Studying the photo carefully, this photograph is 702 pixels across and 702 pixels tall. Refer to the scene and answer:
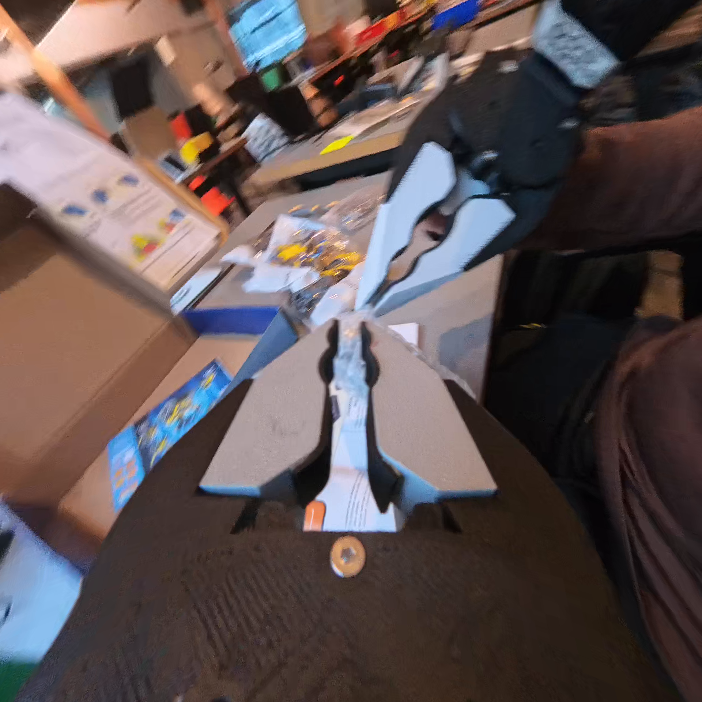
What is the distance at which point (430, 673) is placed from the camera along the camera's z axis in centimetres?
3.9

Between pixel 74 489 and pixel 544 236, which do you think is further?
pixel 74 489

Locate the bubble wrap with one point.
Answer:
(349, 364)

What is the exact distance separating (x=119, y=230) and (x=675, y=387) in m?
0.800

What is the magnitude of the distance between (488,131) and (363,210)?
48.3 cm

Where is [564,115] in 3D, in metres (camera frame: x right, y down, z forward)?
(0.112, -0.124, 0.155)

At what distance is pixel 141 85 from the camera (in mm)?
1572

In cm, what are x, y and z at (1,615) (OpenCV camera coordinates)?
(-35.2, 26.6, 29.6)

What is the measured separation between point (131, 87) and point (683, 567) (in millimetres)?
2440

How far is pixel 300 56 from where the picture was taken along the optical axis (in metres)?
3.494

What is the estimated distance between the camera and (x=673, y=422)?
23.0cm

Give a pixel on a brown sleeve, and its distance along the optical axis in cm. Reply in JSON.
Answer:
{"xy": [645, 171], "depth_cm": 24.6}

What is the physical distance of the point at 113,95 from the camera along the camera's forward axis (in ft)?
4.774

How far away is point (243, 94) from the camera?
11.623ft

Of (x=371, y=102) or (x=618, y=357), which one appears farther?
(x=371, y=102)

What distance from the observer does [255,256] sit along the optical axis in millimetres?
614

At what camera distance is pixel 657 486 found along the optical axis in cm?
23.4

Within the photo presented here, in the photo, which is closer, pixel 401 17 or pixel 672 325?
pixel 672 325

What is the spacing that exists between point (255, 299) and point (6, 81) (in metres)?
7.808
